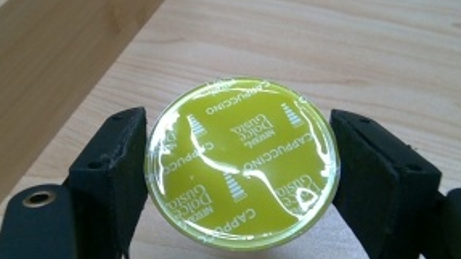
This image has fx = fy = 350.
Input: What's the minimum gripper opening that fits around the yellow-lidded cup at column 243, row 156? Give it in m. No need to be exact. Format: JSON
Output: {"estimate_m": 0.04}
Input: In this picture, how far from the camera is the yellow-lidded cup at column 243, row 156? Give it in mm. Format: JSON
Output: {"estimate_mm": 81}
